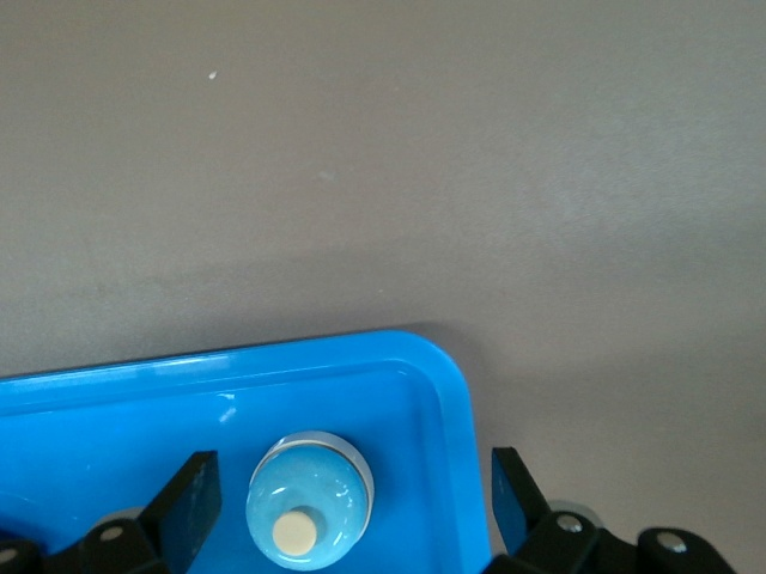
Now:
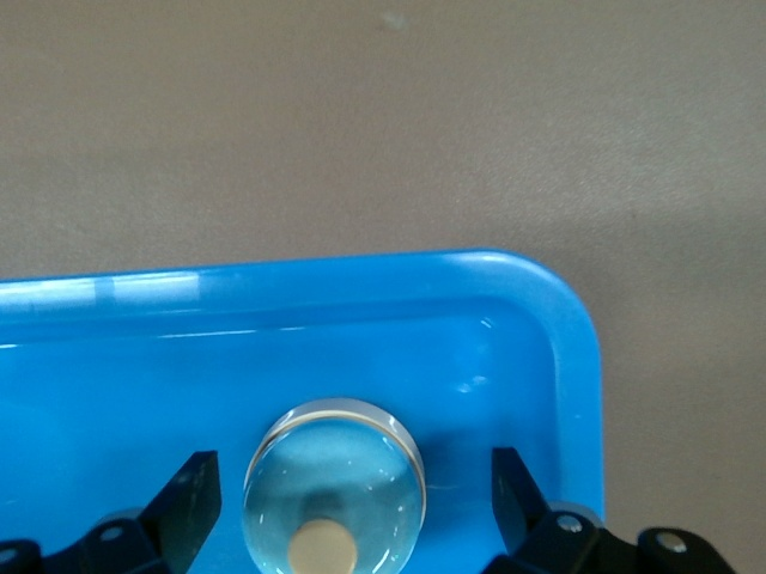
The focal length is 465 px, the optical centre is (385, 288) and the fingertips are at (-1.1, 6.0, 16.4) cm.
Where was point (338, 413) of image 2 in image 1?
[310, 441]
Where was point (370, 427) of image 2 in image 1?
[329, 450]
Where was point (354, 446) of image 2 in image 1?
[318, 464]
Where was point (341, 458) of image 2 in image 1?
[310, 471]
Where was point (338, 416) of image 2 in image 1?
[309, 444]
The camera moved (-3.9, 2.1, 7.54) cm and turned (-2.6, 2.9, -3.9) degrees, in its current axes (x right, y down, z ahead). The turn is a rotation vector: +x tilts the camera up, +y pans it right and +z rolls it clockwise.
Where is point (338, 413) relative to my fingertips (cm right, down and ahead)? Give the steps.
Match in image 1: (310, 441)
Lens distortion: small
Corrected for the turn = (310, 441) rotated by (2.6, -2.9, 3.9) degrees = (277, 413)
Parallax in x = 277 - 338 = -61 px
Pixels from centre = 277 - 385 = -108 px
Depth = (focal length * move right - pixels from centre * move ahead) / parallax = (465 * (-3.9) - (-108) * 7.54) / (-61) = (-1813.5 - (-814.32)) / (-61) = -999.18 / (-61) = 16.4 cm
Right of the camera = (x - centre x) * depth / focal length = (338 - 385) * 16.4 / 465 = -1.7 cm
Down from the camera = (y - centre y) * depth / focal length = (413 - 288) * 16.4 / 465 = 4.4 cm
From the fingertips = (right, down, depth) - fingertips = (-1.7, 4.4, 16.4) - (-1.1, 6.0, 16.4) = (-0.6, -1.6, 0.0) cm
Between the fingers? maybe
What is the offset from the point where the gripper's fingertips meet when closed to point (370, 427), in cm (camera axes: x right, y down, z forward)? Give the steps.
Match in image 1: (329, 450)
Lens distortion: small
Corrected for the turn = (329, 450) rotated by (2.6, -2.9, 3.9) degrees = (296, 423)
Parallax in x = 296 - 370 = -74 px
Pixels from centre = 296 - 385 = -89 px
Depth = (focal length * move right - pixels from centre * move ahead) / parallax = (465 * (-3.9) - (-89) * 7.54) / (-74) = (-1813.5 - (-671.06)) / (-74) = -1142.44 / (-74) = 15.4 cm
Right of the camera = (x - centre x) * depth / focal length = (370 - 385) * 15.4 / 465 = -0.5 cm
Down from the camera = (y - centre y) * depth / focal length = (427 - 288) * 15.4 / 465 = 4.6 cm
From the fingertips = (right, down, depth) - fingertips = (-0.5, 4.6, 15.4) - (-1.1, 6.0, 16.4) = (0.6, -1.4, -1.0) cm
Between the fingers? maybe
